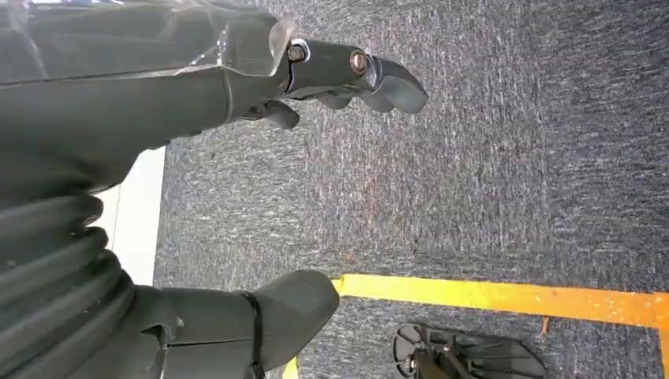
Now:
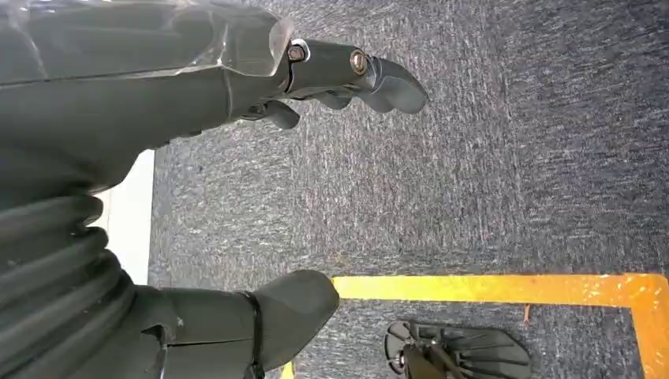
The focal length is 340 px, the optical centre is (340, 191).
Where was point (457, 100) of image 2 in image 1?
[485, 100]
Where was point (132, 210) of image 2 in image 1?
[142, 192]
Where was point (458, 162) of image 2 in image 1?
[482, 164]
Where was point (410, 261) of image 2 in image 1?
[425, 263]
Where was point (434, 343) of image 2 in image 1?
[446, 350]
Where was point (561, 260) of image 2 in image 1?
[585, 273]
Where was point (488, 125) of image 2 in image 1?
[516, 128]
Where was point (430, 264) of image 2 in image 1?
[445, 267]
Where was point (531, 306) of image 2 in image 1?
[550, 319]
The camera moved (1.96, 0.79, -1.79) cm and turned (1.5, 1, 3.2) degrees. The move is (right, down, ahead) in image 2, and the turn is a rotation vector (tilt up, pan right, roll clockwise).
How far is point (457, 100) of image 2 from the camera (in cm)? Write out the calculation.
In image 1: (485, 100)
Lens distortion: small
With the camera's turn undone = (485, 100) rotated by (-1.5, -1, -3.2) degrees = (472, 102)
Disparity in x = 472 − 457 = 15 px
Pixels from centre = 472 − 340 = 132 px
Depth = (focal length × move right − pixels from centre × move ahead) / disparity = (340 × 1.96 − 132 × (-1.79)) / 15 = (666.4 − (-236.28)) / 15 = 902.68 / 15 = 60.2 cm
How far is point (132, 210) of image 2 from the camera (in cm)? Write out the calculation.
In image 1: (142, 192)
Lens distortion: small
With the camera's turn undone = (142, 192) rotated by (-1.5, -1, -3.2) degrees = (134, 212)
Disparity in x = 134 − 132 = 2 px, too small to triangulate
Depth ≈ 108.4 cm
